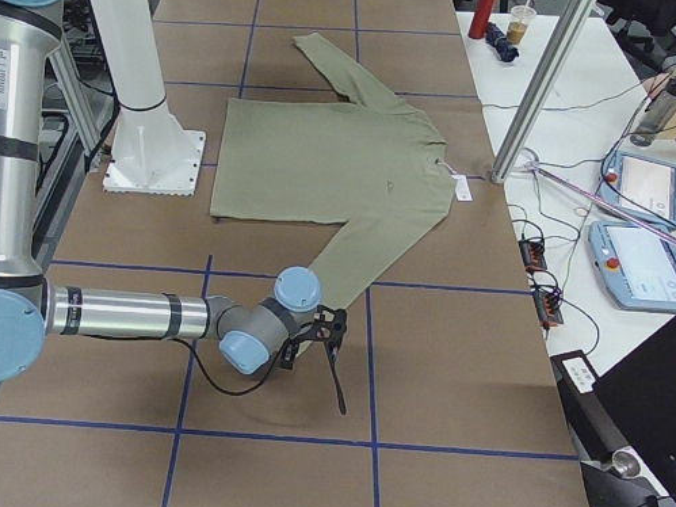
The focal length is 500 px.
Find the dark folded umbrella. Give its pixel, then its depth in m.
(495, 35), 2.036 m
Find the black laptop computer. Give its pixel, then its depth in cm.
(660, 389), 85.8 cm
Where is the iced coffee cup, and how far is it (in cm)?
(522, 16), 201.7 cm
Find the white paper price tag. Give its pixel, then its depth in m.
(462, 190), 1.422 m
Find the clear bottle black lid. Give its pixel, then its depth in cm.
(661, 105), 163.9 cm
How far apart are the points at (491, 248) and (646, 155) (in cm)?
83.0
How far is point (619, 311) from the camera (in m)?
1.306
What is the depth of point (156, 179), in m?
1.416
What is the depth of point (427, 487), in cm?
95.7
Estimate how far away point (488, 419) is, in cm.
103.5
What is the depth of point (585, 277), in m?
1.373
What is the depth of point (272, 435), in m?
1.017
